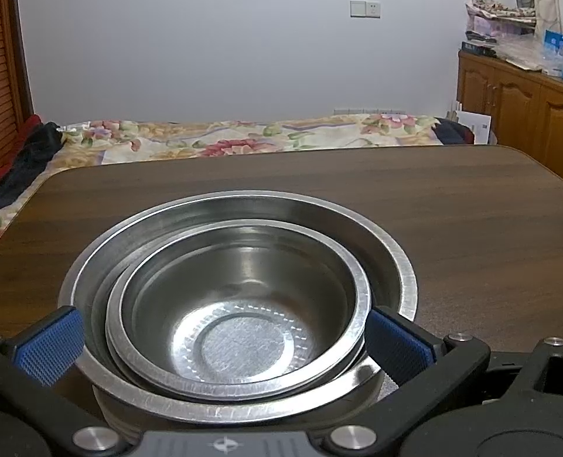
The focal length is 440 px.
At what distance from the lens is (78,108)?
215.0 cm

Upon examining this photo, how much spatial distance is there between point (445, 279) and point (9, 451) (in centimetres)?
33.0

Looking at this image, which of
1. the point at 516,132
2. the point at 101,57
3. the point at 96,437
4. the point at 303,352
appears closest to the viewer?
the point at 96,437

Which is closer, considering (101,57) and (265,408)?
(265,408)

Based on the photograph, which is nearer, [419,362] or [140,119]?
[419,362]

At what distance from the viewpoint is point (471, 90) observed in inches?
85.85

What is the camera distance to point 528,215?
42.5cm

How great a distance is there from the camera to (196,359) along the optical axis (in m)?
0.225

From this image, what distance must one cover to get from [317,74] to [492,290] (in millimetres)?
2104

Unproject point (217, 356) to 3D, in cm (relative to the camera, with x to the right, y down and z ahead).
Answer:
(-3.4, 6.9, 22.7)

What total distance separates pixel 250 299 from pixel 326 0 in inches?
85.76

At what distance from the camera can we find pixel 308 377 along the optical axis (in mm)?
171

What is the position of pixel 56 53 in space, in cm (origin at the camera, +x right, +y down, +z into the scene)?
(-119.2, -94.6, 198.2)

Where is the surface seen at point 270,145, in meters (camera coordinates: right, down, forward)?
(-0.035, -0.271, 1.417)

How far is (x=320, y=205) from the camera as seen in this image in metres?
0.268

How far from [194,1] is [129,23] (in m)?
0.359

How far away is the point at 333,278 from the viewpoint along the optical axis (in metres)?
0.238

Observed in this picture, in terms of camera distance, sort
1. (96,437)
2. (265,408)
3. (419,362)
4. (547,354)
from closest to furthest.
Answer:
1. (96,437)
2. (547,354)
3. (419,362)
4. (265,408)

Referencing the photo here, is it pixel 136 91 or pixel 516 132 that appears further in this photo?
pixel 136 91

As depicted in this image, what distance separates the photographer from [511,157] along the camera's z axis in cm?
57.5

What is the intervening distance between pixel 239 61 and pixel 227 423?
222.7 centimetres

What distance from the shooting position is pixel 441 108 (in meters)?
2.387

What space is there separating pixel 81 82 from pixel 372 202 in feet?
7.026
